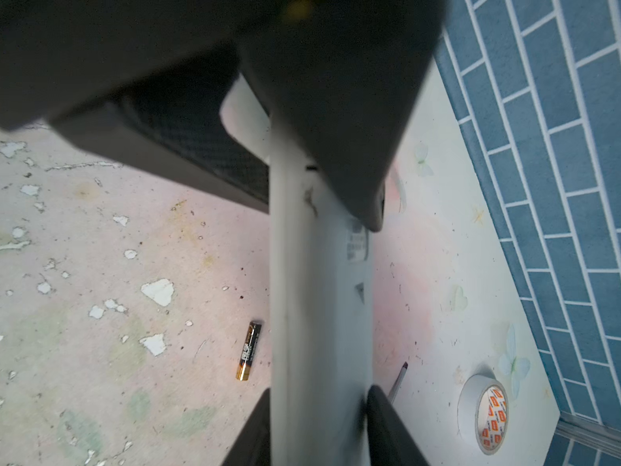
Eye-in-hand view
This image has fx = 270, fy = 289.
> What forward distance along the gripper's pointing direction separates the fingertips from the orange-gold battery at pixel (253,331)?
11.2 centimetres
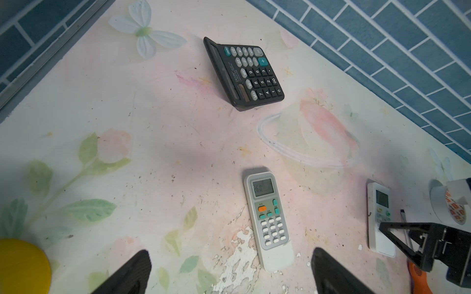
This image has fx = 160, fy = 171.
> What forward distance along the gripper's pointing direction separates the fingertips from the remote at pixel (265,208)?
13.6 centimetres
